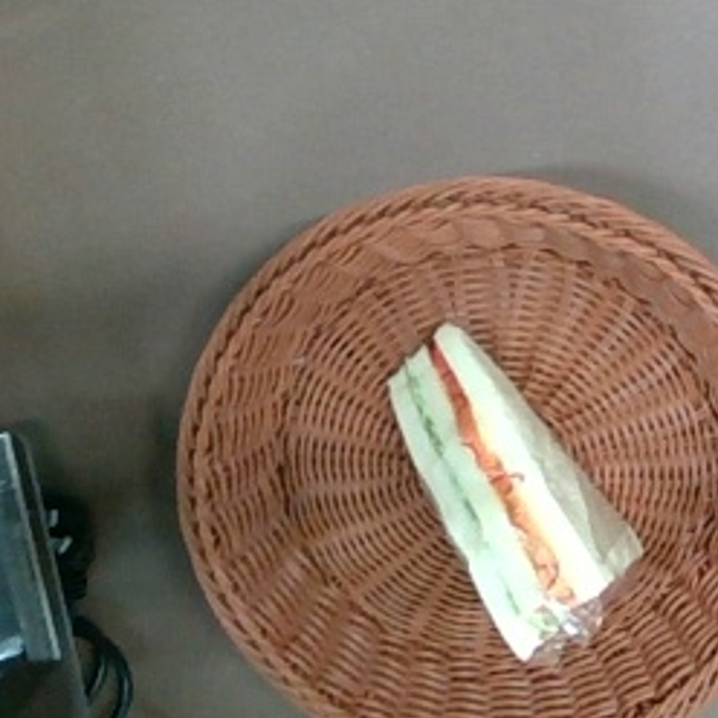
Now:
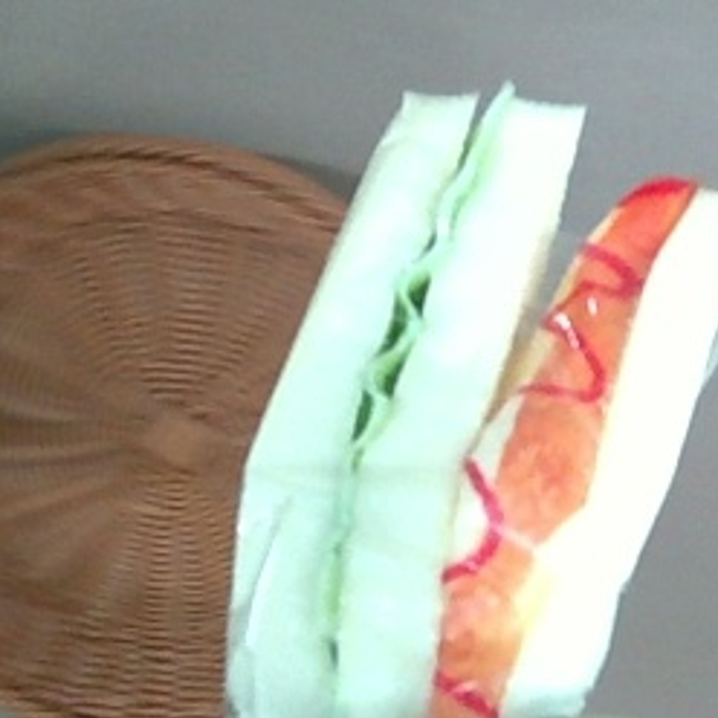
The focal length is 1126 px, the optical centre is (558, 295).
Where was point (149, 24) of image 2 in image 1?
[339, 98]
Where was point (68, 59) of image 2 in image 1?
[279, 157]
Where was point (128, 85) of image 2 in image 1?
[339, 160]
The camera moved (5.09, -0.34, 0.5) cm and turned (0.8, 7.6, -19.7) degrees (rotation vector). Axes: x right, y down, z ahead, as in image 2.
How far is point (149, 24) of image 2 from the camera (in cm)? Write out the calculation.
Same point in image 1: (339, 98)
Lens distortion: small
Without the rotation = (339, 98) rotated by (-0.8, -7.6, 19.7) degrees = (263, 18)
Disparity in x = 263 − 149 = 114 px
Pixels from centre = 263 − 558 = -295 px
Depth = (focal length × move right − pixels from centre × move ahead) ÷ disparity = (1126 × 5.09 − (-295) × 0.5) ÷ 114 = (5731.34 − (-147.5)) ÷ 114 = 5878.84 ÷ 114 = 51.6 cm
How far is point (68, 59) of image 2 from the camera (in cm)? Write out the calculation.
Same point in image 1: (279, 157)
Lens distortion: small
Without the rotation = (279, 157) rotated by (-0.8, -7.6, 19.7) degrees = (182, 52)
Disparity in x = 182 − 68 = 114 px
Pixels from centre = 182 − 558 = -376 px
Depth = (focal length × move right − pixels from centre × move ahead) ÷ disparity = (1126 × 5.09 − (-376) × 0.5) ÷ 114 = (5731.34 − (-188)) ÷ 114 = 5919.34 ÷ 114 = 51.9 cm
